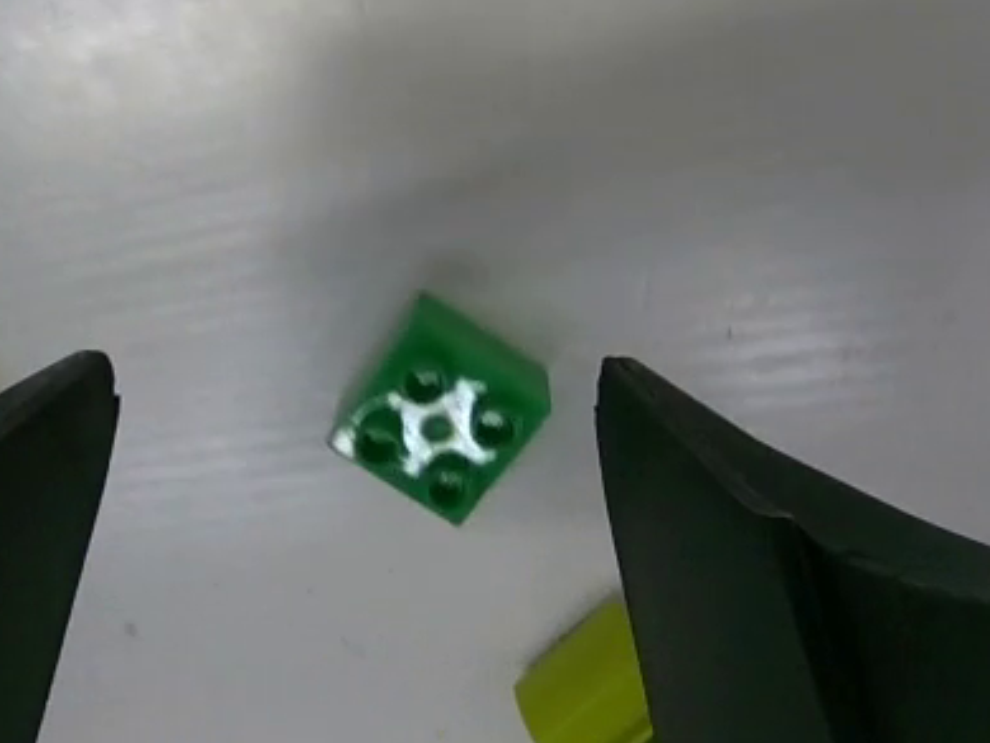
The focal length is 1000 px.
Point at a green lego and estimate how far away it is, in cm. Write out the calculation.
Position in the image: (450, 409)
Opposite edges: (396, 485), (494, 337)
Apparent size = sqrt((494 - 396)**2 + (485 - 337)**2) = 178 px
Physical size ~ 3.4 cm
Distance = focal length * physical size / apparent size = 1000 * 3.4 / 178 = 19.1 cm
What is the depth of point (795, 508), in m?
0.088
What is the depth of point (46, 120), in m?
0.199
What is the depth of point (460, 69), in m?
0.188
